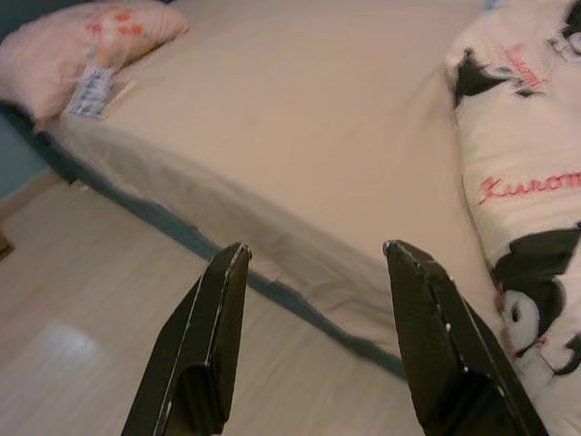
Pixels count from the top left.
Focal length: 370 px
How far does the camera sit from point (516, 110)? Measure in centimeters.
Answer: 58.4 centimeters
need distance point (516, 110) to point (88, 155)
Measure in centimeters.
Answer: 104.1 centimeters
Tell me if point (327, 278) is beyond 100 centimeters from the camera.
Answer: No
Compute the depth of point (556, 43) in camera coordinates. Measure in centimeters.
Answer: 78.9 centimeters
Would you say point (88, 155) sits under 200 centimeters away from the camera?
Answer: Yes
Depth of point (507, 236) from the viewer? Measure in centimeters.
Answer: 48.3 centimeters
